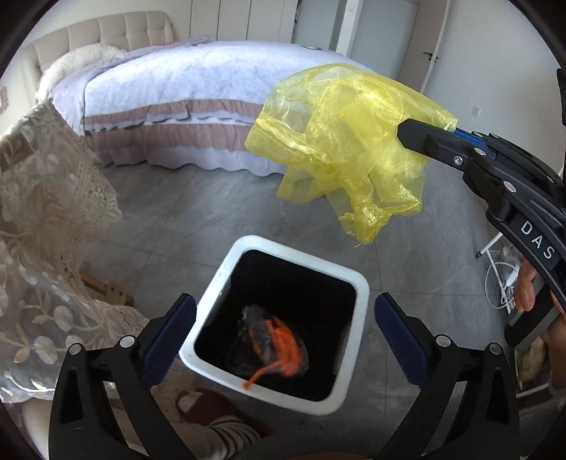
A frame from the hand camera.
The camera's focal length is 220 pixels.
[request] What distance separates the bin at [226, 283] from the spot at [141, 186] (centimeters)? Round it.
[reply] around 77 cm
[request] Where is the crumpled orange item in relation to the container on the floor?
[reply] The crumpled orange item is inside the container.
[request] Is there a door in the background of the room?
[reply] Yes, there is.
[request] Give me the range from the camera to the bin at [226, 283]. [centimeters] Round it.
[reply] around 28 cm
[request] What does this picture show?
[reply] A gripper holds a crumpled translucent yellow bag near an open white-rimmed bin on a grey floor, with a bed in the background and a lace cloth on the left.
